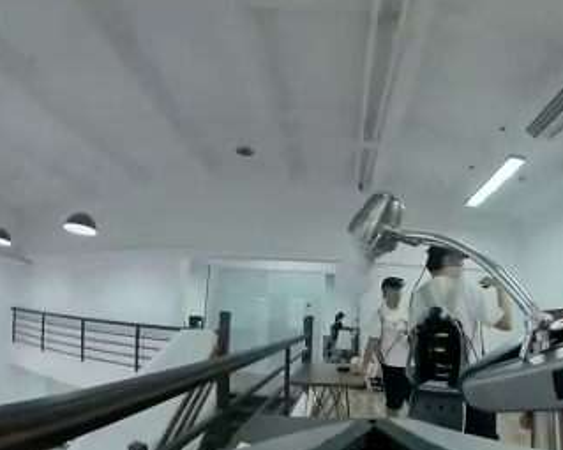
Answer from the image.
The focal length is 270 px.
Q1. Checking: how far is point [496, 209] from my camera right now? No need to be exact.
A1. 384cm.

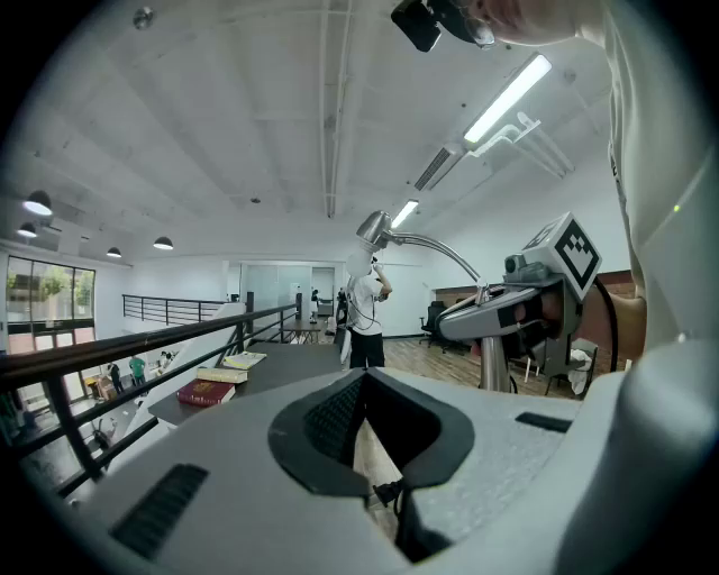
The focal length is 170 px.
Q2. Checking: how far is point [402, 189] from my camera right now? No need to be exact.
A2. 323cm.

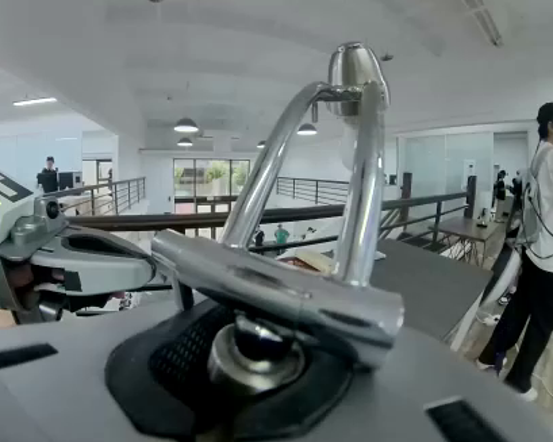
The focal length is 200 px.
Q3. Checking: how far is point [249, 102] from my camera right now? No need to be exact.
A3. 545cm.

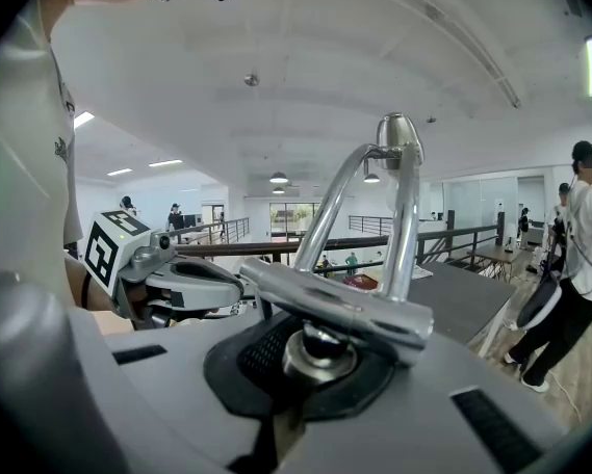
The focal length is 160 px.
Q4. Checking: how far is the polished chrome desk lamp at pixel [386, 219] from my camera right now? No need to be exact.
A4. 593cm.

